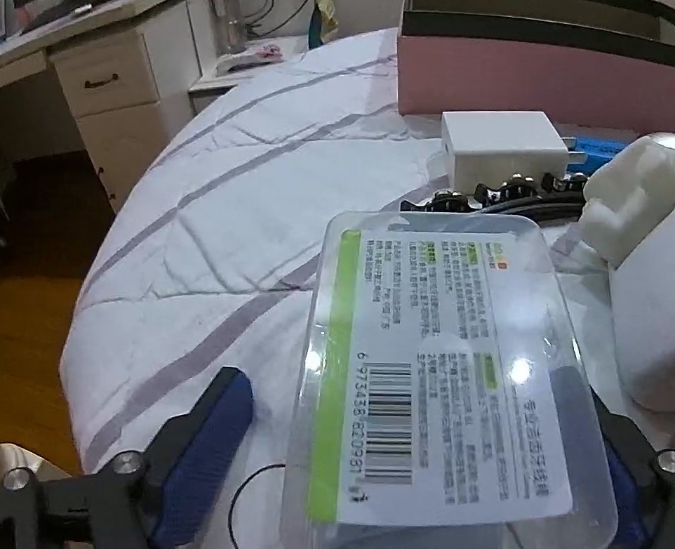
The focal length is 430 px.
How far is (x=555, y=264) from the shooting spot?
130 millimetres

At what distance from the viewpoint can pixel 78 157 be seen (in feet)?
6.08

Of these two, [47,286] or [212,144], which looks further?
[47,286]

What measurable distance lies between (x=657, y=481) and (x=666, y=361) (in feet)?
0.10

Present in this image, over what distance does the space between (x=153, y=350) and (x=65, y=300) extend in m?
1.36

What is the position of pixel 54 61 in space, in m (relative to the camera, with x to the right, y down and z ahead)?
(-0.759, -0.529, 0.843)

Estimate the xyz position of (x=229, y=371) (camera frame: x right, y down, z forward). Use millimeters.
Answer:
(-27, 24, 103)

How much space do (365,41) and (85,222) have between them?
59.73 inches

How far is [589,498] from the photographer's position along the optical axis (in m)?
0.06

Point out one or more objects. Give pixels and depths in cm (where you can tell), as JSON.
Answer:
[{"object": "white charger block", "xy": [503, 147], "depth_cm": 14.6}, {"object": "clear plastic case", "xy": [440, 385]}]

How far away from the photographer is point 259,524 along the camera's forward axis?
8.6 centimetres

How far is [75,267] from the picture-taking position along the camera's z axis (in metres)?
1.29

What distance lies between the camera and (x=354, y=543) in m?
0.06

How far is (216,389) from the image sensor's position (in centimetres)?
9.6

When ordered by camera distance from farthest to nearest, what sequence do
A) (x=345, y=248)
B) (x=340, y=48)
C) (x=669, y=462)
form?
(x=340, y=48)
(x=345, y=248)
(x=669, y=462)

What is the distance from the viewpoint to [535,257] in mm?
101

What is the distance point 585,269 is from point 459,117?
82 millimetres

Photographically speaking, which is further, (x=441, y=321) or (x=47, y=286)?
(x=47, y=286)
